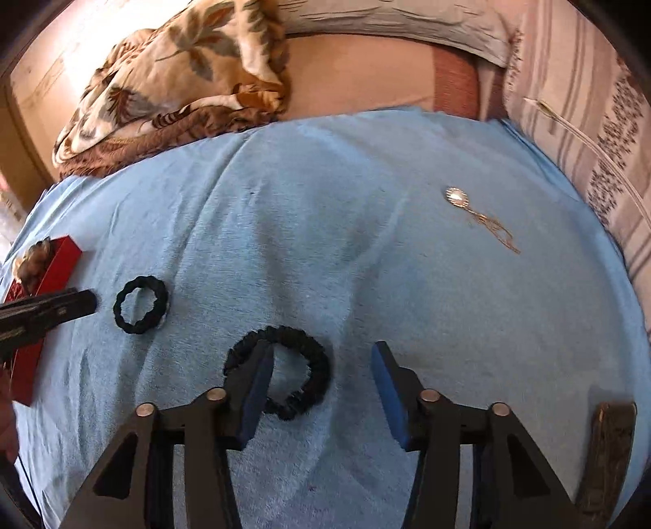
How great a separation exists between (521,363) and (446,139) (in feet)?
0.886

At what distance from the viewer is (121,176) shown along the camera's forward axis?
1.084 feet

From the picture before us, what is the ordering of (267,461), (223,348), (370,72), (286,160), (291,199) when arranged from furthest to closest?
1. (370,72)
2. (286,160)
3. (291,199)
4. (223,348)
5. (267,461)

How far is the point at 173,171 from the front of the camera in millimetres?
283

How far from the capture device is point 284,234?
0.602 feet

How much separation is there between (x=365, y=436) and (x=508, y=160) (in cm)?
33.7

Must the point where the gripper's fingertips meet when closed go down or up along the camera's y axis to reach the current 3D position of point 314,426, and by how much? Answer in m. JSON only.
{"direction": "down", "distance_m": 0.036}

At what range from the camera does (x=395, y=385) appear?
0.081m

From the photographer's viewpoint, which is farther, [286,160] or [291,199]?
[286,160]

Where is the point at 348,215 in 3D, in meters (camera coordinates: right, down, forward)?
(0.021, -0.050, 0.186)

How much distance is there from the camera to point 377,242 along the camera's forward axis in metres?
0.169

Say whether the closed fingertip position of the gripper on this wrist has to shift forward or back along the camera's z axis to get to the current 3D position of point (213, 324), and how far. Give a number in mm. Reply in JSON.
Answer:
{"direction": "forward", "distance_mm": 21}

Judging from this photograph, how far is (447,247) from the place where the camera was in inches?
6.33

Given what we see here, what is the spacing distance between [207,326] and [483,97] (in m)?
0.539

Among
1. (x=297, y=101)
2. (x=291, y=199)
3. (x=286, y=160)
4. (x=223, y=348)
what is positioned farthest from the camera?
(x=297, y=101)

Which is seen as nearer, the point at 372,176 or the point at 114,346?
the point at 114,346

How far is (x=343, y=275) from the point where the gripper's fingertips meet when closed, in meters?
0.051

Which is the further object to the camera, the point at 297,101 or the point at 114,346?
the point at 297,101

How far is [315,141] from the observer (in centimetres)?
26.6

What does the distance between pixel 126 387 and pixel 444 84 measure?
0.555m

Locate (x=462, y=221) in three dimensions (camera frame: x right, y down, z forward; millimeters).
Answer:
(112, -48, 172)

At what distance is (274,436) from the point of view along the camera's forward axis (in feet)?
0.359

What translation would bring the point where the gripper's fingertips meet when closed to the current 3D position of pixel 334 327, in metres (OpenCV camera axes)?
(0.006, -0.010, 0.011)

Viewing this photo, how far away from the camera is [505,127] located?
28.4 centimetres

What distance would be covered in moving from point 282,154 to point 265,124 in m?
0.148

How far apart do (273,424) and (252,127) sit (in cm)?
40.4

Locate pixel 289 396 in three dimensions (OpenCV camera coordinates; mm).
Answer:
(-16, 59, 118)
